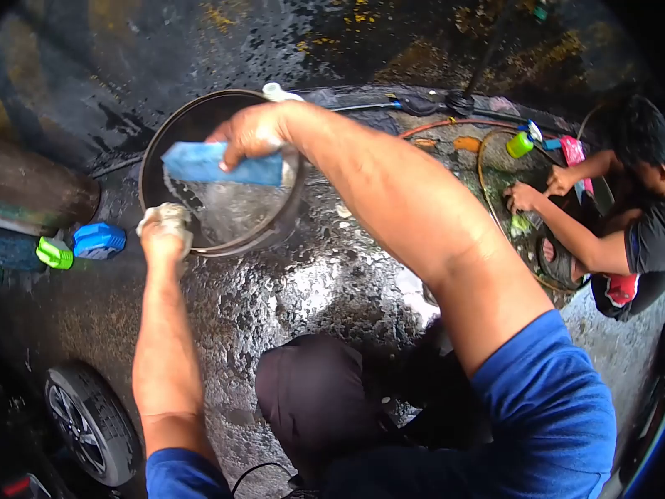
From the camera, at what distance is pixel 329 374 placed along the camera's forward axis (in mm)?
349

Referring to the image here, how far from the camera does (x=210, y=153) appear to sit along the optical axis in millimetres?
298

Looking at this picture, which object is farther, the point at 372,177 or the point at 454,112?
the point at 454,112

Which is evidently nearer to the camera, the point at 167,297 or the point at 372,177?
the point at 372,177

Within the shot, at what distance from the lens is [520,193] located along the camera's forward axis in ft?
2.024

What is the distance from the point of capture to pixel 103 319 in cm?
70.2

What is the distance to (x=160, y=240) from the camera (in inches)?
12.19

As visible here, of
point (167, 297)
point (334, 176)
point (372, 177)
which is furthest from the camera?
point (167, 297)

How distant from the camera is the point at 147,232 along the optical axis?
31.3cm

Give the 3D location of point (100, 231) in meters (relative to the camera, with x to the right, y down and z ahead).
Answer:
(-0.798, -0.076, 0.614)

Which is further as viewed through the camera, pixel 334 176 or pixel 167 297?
pixel 167 297

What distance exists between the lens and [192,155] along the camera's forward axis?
0.298 metres

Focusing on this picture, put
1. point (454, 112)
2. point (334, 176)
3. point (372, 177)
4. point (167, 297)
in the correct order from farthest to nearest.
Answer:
point (454, 112) → point (167, 297) → point (334, 176) → point (372, 177)

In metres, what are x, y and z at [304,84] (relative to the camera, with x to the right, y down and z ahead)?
(-0.080, -0.548, 0.716)

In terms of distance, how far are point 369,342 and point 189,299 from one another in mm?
566

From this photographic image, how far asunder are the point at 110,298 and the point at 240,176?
0.899 meters

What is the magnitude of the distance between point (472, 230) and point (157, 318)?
1.196 feet

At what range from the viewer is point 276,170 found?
318mm

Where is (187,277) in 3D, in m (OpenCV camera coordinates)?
(-0.462, 0.086, 0.724)

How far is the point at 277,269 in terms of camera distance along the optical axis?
2.361 ft

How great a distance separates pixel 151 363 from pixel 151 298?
91 millimetres

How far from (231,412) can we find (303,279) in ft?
1.654

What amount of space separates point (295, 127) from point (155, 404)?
1.208 ft
